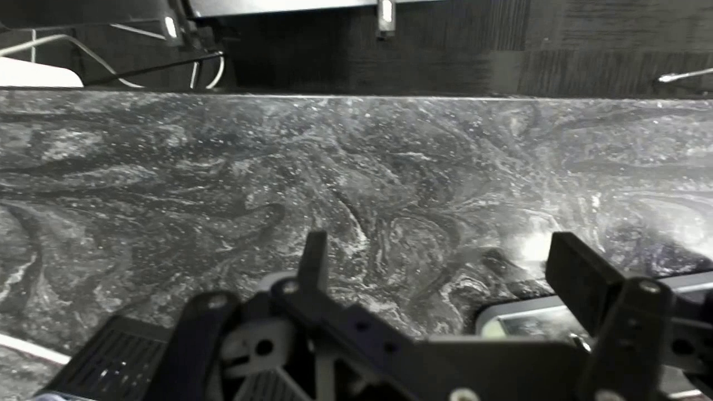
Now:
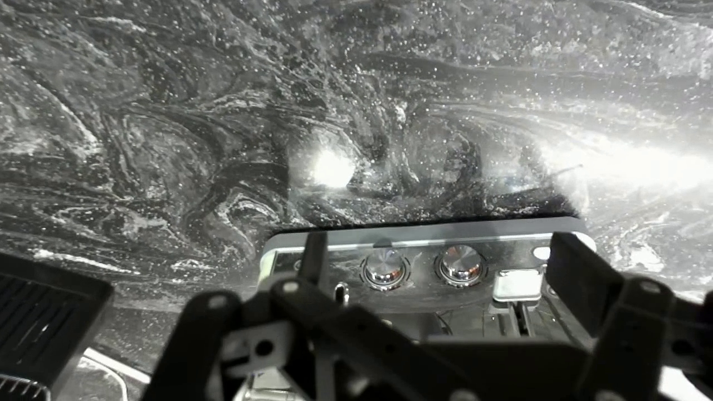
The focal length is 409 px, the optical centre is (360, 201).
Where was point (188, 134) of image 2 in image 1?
[437, 229]
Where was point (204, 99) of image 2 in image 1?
[456, 202]
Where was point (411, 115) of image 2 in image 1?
[603, 201]
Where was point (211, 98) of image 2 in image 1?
[462, 200]
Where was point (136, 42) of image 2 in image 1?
[421, 166]
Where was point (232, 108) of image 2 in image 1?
[475, 207]
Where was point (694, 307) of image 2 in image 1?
on the gripper
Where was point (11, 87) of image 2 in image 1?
[319, 204]
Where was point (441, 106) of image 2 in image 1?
[624, 193]
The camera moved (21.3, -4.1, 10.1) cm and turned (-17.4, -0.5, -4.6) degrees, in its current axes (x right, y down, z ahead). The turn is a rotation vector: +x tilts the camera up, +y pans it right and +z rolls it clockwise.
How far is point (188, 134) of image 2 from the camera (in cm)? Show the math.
Match in image 1: (437, 229)
Lens distortion: small
With the camera's turn undone = (437, 229) rotated by (17.4, 0.5, 4.6) degrees = (445, 110)
Disparity in x = 445 − 188 = 257 px
Pixels from centre = 445 − 360 = 85 px
Depth = (focal length × move right − pixels from centre × move ahead) / disparity = (409 × 21.3 − 85 × 10.1) / 257 = (8711.7 − 858.5) / 257 = 7853.2 / 257 = 30.6 cm
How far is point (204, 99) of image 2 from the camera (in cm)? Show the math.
Match in image 1: (456, 202)
Lens distortion: small
With the camera's turn undone = (456, 202) rotated by (17.4, 0.5, 4.6) degrees = (469, 82)
Disparity in x = 469 − 204 = 265 px
Pixels from centre = 469 − 360 = 109 px
Depth = (focal length × move right − pixels from centre × move ahead) / disparity = (409 × 21.3 − 109 × 10.1) / 265 = (8711.7 − 1100.9) / 265 = 7610.8 / 265 = 28.7 cm
